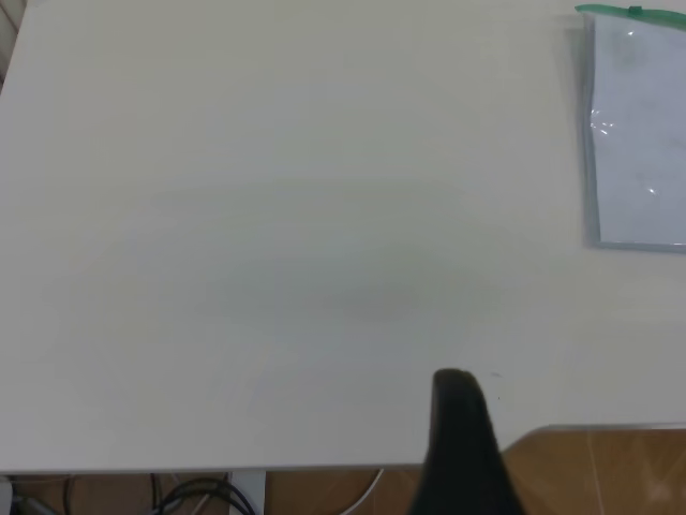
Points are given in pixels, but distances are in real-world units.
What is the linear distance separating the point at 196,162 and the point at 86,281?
0.417ft

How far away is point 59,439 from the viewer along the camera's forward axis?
0.44m

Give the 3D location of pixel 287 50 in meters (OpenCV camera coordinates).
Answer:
(-0.055, -0.190, 0.584)

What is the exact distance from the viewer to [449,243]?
1.660 feet

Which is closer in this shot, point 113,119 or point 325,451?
point 325,451

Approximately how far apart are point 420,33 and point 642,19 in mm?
196

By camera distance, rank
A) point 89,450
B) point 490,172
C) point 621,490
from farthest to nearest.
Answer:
point 621,490
point 490,172
point 89,450

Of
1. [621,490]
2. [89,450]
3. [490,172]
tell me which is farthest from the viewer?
[621,490]

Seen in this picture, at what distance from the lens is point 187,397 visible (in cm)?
45.1

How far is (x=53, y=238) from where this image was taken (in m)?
0.50

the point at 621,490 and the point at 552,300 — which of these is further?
the point at 621,490

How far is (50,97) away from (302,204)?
23.7cm

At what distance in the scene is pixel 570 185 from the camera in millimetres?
529

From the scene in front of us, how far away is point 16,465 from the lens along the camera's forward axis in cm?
43.1

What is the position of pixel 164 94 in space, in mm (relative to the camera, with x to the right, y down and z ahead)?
(-158, -145, 561)

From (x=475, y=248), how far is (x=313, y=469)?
202mm

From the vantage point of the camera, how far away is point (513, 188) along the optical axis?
1.732 feet

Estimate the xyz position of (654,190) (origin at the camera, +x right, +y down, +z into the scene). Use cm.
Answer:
(24.1, -5.9, 52.6)

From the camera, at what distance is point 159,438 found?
0.44 meters

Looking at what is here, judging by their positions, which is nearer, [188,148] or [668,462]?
[188,148]

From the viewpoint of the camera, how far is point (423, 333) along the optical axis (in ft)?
1.55

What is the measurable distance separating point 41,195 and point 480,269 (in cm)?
34.5

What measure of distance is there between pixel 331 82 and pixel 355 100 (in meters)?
0.03
